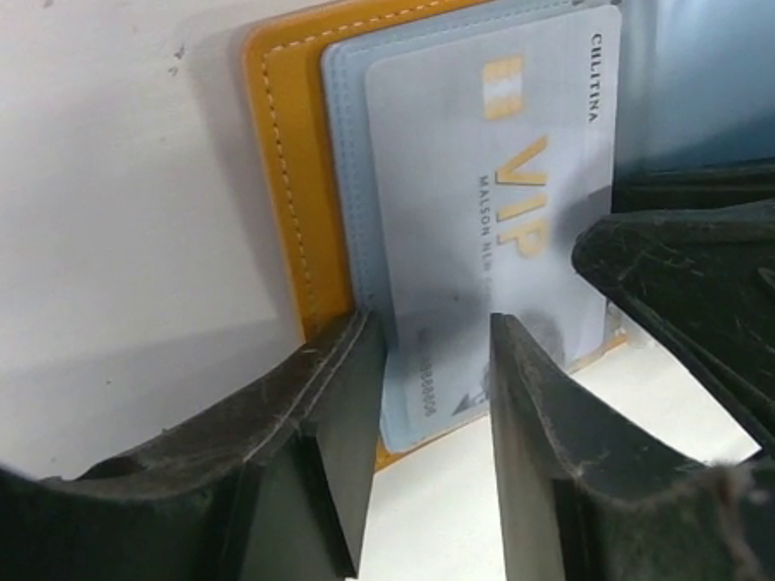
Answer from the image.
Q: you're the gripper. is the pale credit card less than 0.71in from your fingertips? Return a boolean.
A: False
